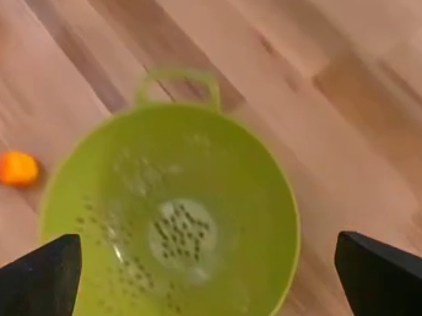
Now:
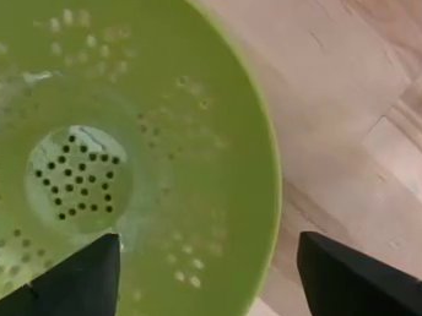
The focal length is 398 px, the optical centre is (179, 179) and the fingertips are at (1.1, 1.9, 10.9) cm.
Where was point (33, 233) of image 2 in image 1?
[146, 262]
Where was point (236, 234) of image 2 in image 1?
[270, 281]
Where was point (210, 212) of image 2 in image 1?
[258, 268]
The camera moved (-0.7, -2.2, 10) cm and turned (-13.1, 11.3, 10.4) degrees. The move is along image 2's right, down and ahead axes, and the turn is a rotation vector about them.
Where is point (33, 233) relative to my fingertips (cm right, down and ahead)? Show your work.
In image 1: (146, 262)
Lens distortion: small
Without the rotation = (146, 262) rotated by (13.1, -11.3, -10.4) degrees = (74, 183)
Disparity in y = 183 − 233 = -50 px
Pixels from centre = 183 − 179 = 4 px
Depth = (focal length × move down − pixels from centre × move ahead) / disparity = (398 × (-2.2) − 4 × 10) / (-50) = (-875.6 − 40) / (-50) = -915.6 / (-50) = 18.3 cm
Right of the camera = (x − centre x) × depth / focal length = (33 − 179) × 18.3 / 398 = -6.7 cm
Down from the camera = (y − centre y) × depth / focal length = (233 − 179) × 18.3 / 398 = 2.5 cm
From the fingertips = (right, down, depth) − fingertips = (-6.7, 2.5, 18.3) − (1.1, 1.9, 10.9) = (-7.8, 0.6, 7.4) cm
Between the fingers? no
